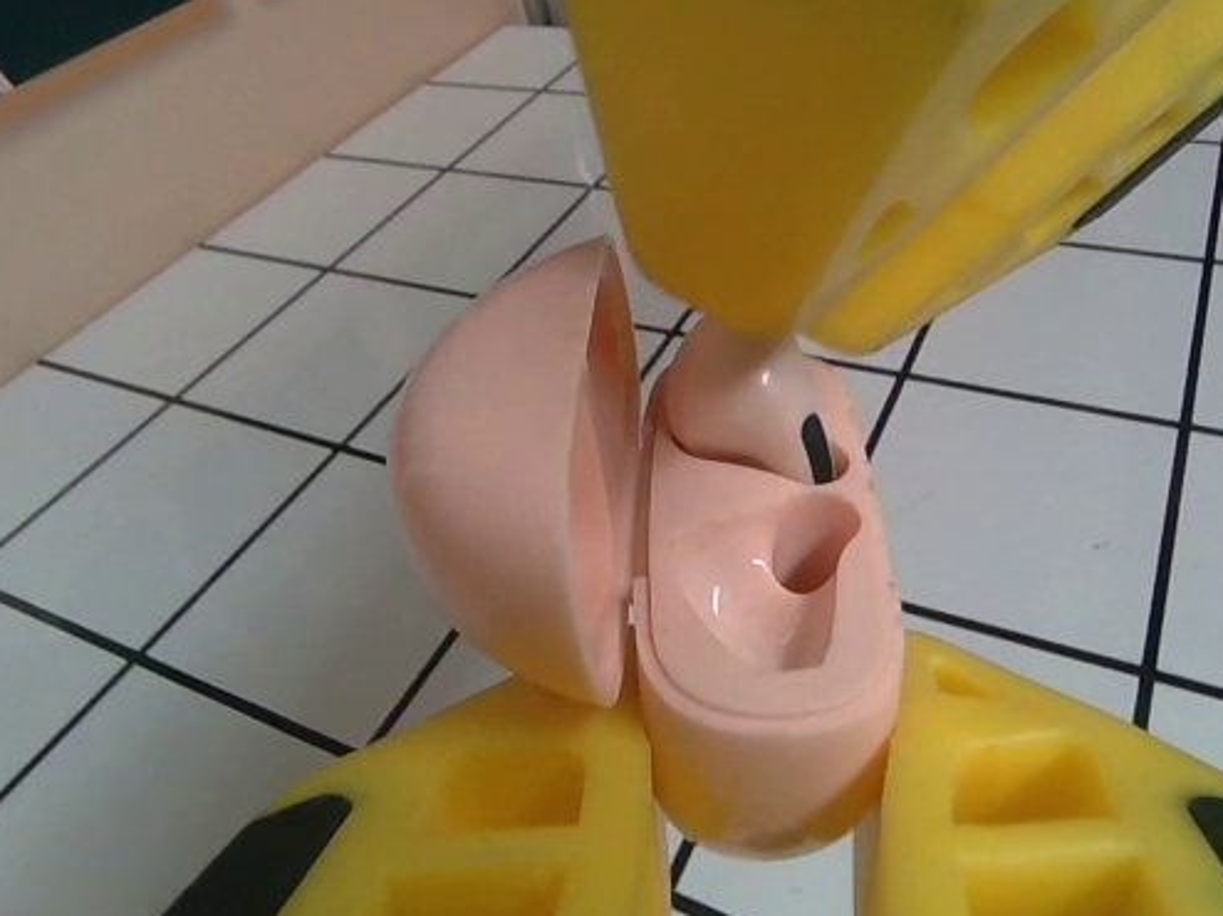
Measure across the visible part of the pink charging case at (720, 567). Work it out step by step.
Physical size ≈ 4.3 cm
Opposite edges: (453, 326), (892, 722)
Apparent size = sqrt((892 - 453)^2 + (722 - 326)^2) = 591 px
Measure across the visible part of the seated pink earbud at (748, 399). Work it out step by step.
Physical size ≈ 1.4 cm
Opposite edges: (664, 377), (820, 418)
Apparent size = sqrt((820 - 664)^2 + (418 - 377)^2) = 161 px
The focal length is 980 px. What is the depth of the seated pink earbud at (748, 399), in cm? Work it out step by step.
Depth = focal length * physical size / apparent size = 980 * 1.4 / 161 = 8.5 cm
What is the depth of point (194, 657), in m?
0.318
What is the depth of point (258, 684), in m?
0.306
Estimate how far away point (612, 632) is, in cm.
7.2
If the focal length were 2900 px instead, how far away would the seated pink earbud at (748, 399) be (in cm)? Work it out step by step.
Depth = focal length * physical size / apparent size = 2900 * 1.4 / 161 = 25.2 cm
